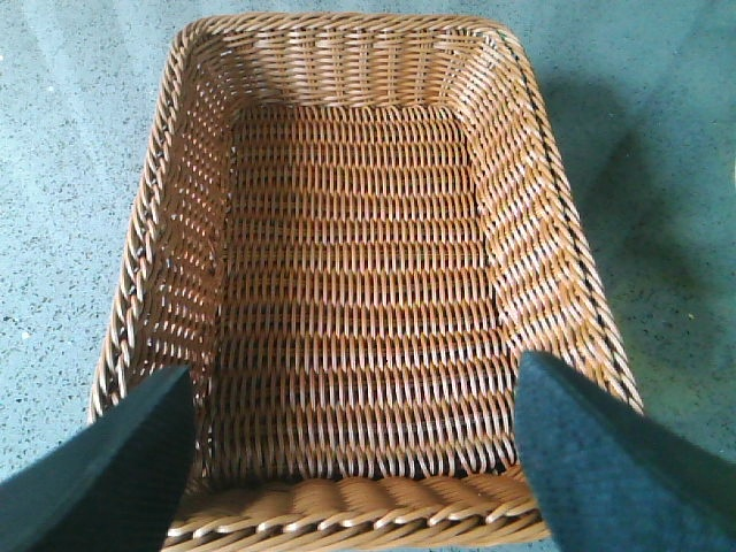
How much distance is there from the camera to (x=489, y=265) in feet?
1.183

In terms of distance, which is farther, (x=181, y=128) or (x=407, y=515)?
(x=181, y=128)

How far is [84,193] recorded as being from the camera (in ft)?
1.288

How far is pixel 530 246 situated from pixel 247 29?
9.64 inches

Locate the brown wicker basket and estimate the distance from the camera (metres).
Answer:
[346,511], 0.229 metres

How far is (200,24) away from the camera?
0.395 m

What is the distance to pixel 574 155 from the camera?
0.432 meters

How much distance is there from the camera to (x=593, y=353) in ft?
0.906

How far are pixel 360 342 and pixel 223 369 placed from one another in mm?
77

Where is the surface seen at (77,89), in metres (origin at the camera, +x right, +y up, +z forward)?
(-0.230, 0.128, 0.450)

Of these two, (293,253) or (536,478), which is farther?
(293,253)

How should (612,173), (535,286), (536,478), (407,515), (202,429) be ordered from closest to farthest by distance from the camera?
1. (536,478)
2. (407,515)
3. (202,429)
4. (535,286)
5. (612,173)

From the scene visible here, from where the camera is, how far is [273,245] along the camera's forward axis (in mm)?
359

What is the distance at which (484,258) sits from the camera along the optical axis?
362 millimetres

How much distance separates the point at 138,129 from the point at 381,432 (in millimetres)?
290

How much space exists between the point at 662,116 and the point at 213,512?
1.427 ft

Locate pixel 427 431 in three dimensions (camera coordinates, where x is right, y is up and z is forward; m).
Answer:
(0.031, -0.095, 0.297)

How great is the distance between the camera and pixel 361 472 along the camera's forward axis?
0.285 meters
